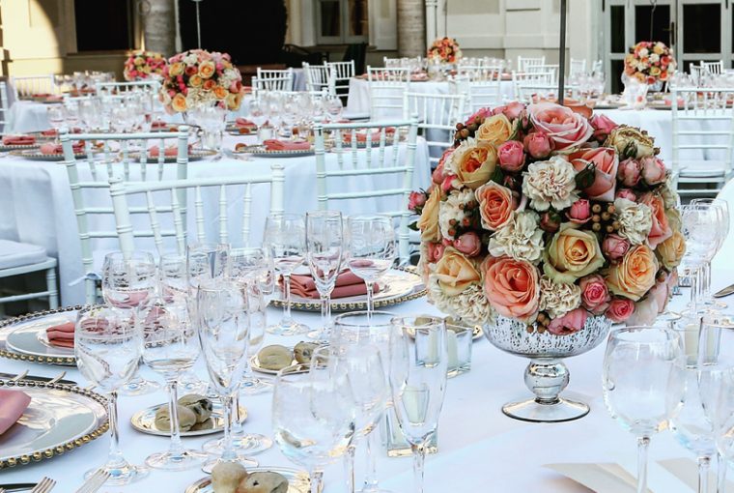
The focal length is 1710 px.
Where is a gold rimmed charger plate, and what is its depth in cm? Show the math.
Position in the image: (386, 296)
Edge pixels: (274, 305), (421, 284)
Span in pixels = √((421 - 274)² + (305 - 284)²) = 148 px
True span ≈ 26.3 cm
Depth = focal length · true span / span in pixels = 1710 · 26.3 / 148 = 303.9 cm
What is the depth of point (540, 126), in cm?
232.2
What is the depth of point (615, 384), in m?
1.987
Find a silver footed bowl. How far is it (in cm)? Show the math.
Position in the image: (546, 365)
Edge pixels: (545, 421), (547, 331)
Span in pixels = √((547 - 545)² + (421 - 331)²) = 90 px
True span ≈ 12.7 cm
Depth = focal length · true span / span in pixels = 1710 · 12.7 / 90 = 241.3 cm
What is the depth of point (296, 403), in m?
1.902
